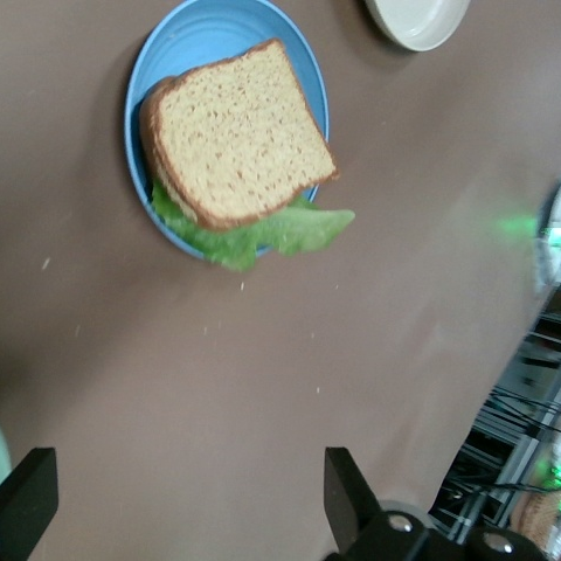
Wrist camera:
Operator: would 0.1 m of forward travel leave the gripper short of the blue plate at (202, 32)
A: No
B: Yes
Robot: B
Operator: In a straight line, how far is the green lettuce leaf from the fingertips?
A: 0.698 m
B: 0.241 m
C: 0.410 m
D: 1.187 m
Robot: B
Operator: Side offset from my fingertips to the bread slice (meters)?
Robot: 0.019 m to the right
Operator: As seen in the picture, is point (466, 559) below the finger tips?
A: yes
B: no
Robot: A
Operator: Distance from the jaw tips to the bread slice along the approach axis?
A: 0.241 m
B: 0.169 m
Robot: B
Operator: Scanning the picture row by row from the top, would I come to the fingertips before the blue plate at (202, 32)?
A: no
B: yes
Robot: A
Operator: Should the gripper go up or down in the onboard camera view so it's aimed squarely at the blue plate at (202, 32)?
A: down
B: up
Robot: B
